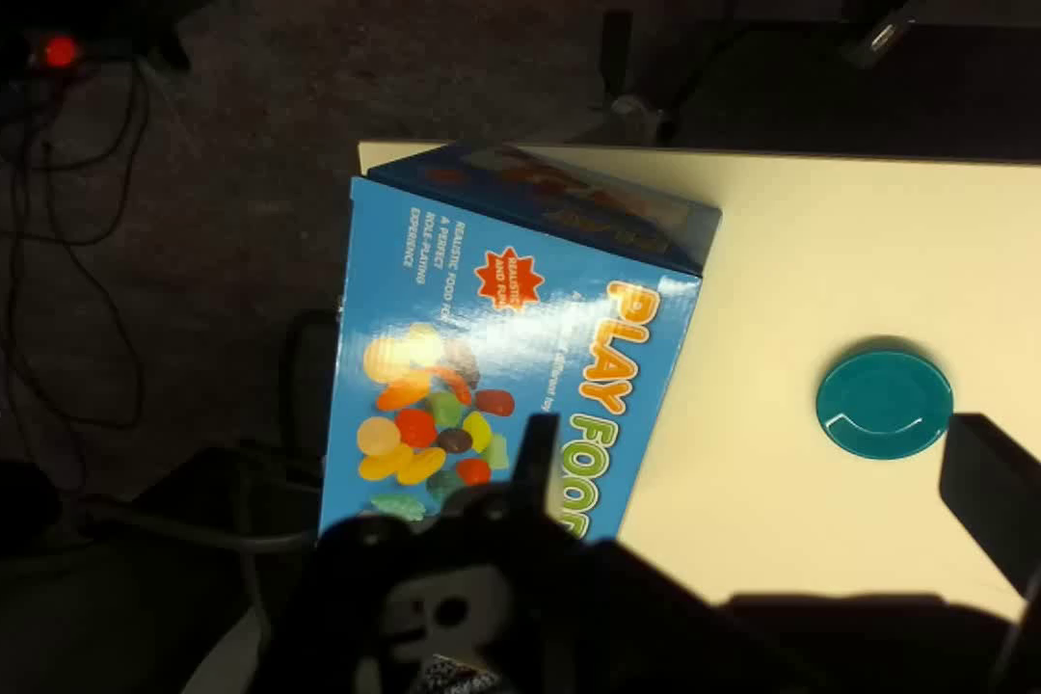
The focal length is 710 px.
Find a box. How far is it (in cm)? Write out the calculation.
Position in the image: (526, 261)
Edges: (340, 330), (675, 362)
Size in pixels = √((675 − 340)² + (362 − 330)²) = 337 px
True size ≈ 20.4 cm
Depth = focal length × true size ÷ size in pixels = 710 × 20.4 ÷ 337 = 43.0 cm
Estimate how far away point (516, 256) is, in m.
0.397
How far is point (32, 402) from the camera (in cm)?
204.9
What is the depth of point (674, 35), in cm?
128.6
